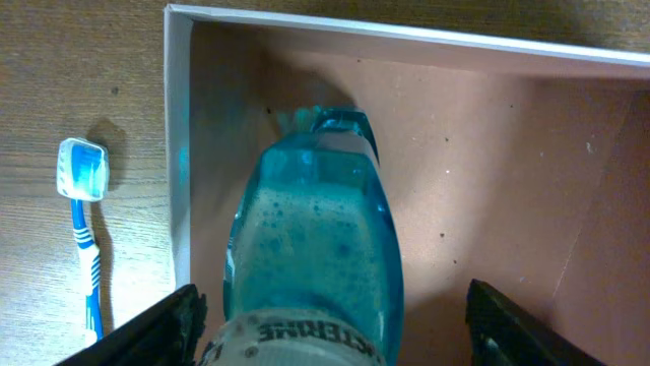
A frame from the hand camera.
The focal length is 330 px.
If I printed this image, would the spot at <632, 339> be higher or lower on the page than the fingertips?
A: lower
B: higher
A
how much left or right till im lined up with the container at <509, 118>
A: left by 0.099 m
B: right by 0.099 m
B
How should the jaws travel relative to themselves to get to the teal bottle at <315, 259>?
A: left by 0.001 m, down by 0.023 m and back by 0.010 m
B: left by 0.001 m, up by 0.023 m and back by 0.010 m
B
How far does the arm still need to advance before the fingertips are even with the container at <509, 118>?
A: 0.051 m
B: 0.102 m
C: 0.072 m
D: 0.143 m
B
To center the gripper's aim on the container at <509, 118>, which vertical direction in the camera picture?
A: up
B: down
A
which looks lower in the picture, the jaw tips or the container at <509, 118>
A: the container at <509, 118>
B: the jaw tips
B
